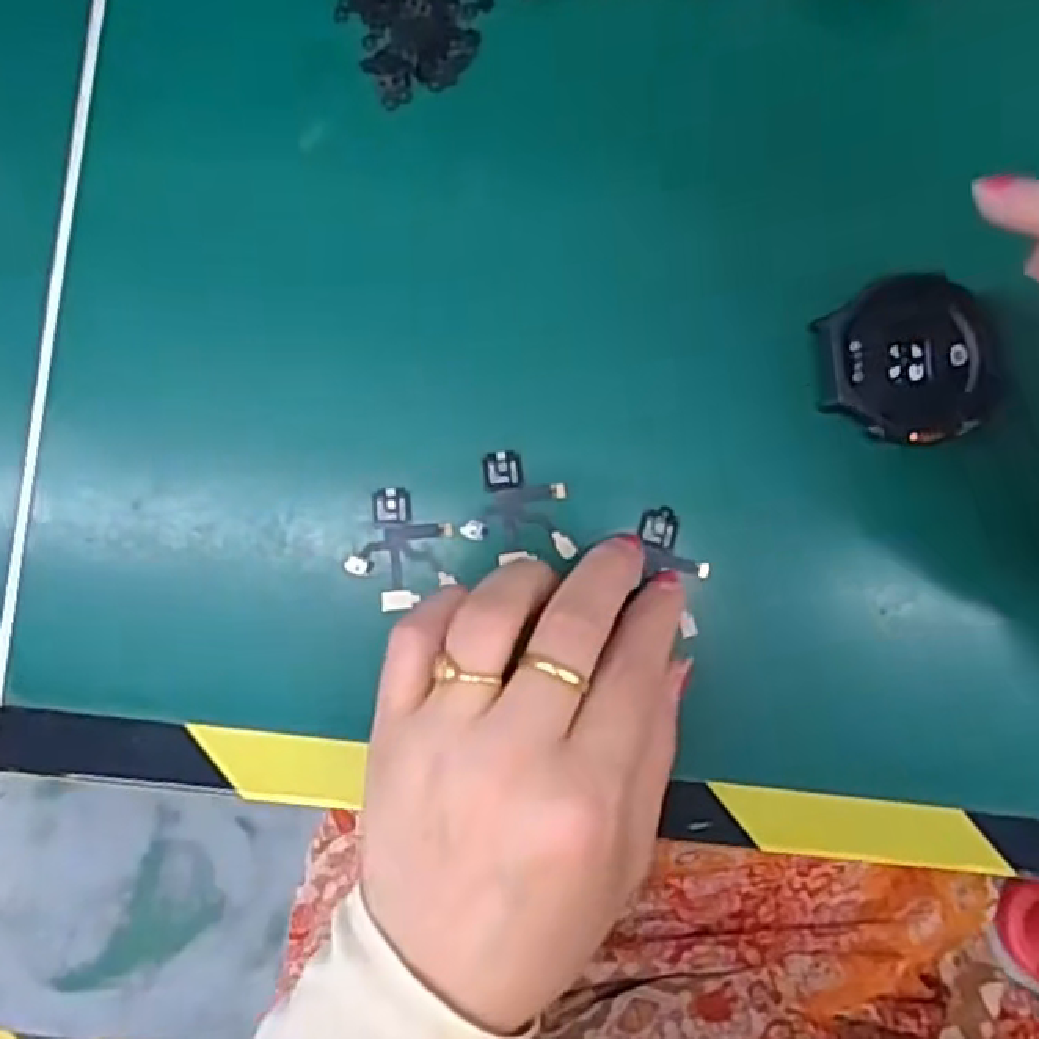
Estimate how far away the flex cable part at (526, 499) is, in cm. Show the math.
Opposite edges: (507, 449), (507, 562)
True size: about 3.3 cm
Size in pixels = 562 - 449 = 113 px
Focal length: about 980 px
Depth = focal length * true size / size in pixels = 980 * 3.3 / 113 = 28.6 cm
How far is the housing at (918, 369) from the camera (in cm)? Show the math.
Opposite edges: (813, 359), (1001, 359)
True size: about 5.7 cm
Size in pixels = 1001 - 813 = 188 px
Depth = focal length * true size / size in pixels = 980 * 5.7 / 188 = 29.7 cm
